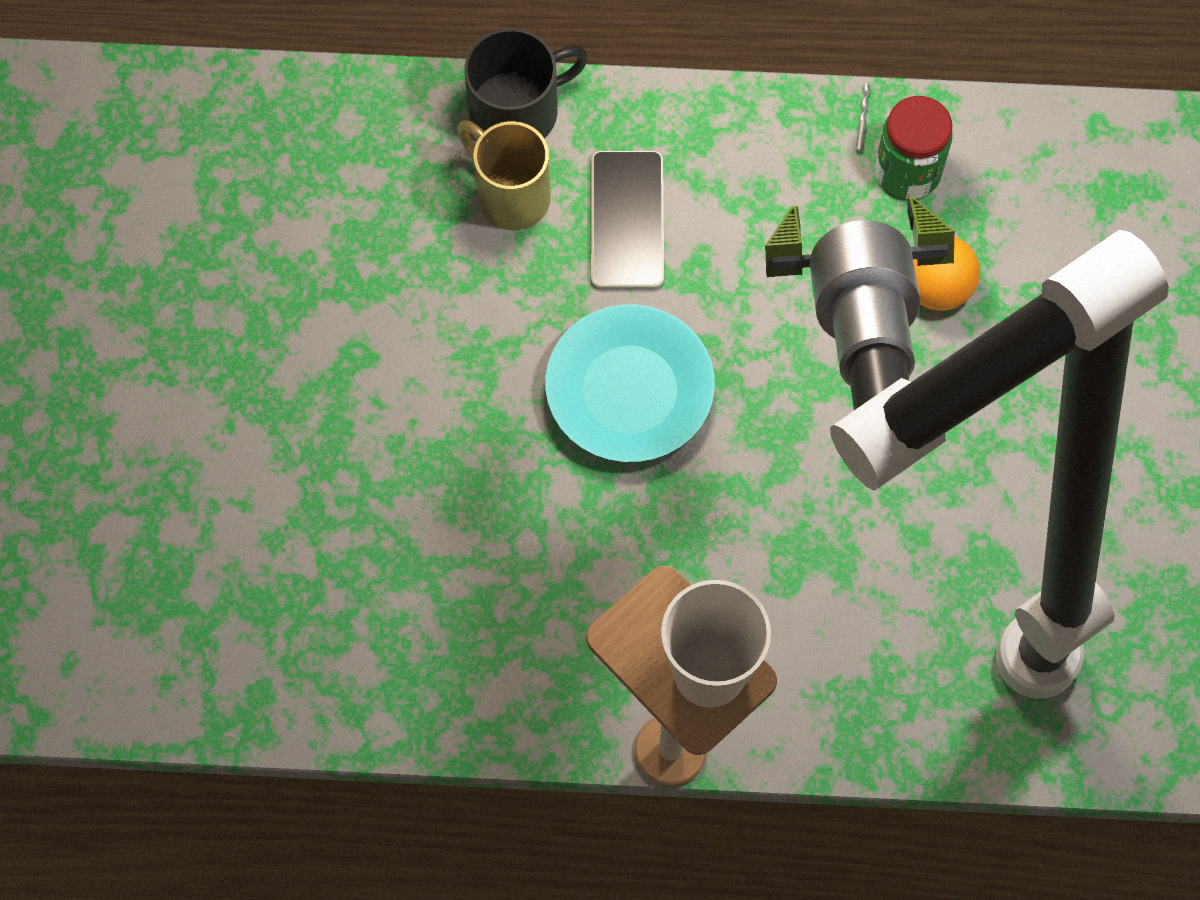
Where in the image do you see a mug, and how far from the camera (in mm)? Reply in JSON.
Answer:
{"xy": [509, 172], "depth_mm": 2348}

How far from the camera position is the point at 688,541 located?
2.224 metres

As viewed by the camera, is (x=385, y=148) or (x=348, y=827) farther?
(x=348, y=827)

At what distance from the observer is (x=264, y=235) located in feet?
7.642

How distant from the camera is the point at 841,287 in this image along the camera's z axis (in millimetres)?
1826

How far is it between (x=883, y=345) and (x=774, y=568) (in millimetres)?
477

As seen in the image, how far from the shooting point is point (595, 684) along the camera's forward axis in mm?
2178

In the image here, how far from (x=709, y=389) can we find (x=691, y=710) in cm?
47.5

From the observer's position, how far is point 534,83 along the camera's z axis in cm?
238.1

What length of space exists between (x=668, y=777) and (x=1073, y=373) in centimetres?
62.8

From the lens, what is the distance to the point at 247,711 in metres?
2.169

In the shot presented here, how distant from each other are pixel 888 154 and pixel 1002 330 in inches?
25.97

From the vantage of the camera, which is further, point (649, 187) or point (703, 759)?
point (649, 187)

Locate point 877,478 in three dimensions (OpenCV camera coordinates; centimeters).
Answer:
(19.5, 2.0, 171.8)

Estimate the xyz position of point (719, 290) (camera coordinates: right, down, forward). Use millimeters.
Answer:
(113, -151, 2309)

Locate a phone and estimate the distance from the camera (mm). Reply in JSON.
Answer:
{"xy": [627, 220], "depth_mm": 2325}

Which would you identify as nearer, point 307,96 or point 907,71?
point 307,96

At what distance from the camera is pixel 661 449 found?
223.4 cm

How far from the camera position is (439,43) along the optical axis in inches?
123.67
